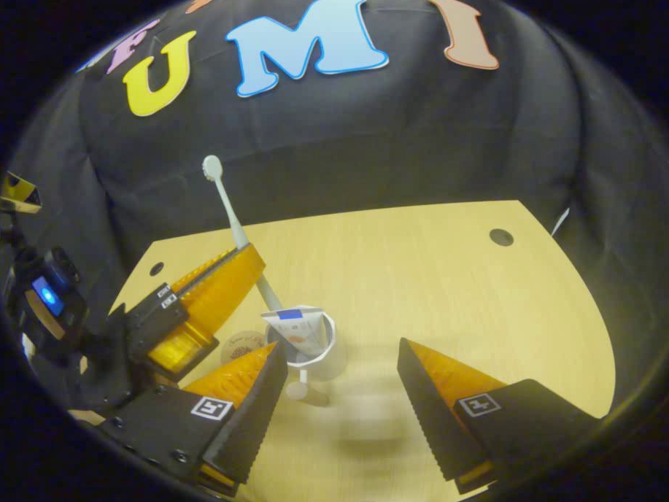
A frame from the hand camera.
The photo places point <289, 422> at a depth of 21.5 centimeters.
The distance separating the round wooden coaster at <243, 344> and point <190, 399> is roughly 28.8 centimeters.
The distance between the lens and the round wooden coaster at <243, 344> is 32.0 centimeters.
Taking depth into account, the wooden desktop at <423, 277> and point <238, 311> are 32.3 centimeters apart.
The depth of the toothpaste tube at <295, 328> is 17.0 centimeters.
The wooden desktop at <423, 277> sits 35.7 centimeters from the camera.
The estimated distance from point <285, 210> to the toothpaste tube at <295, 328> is 51.1 centimeters.
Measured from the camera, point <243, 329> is 34.4 centimeters away.
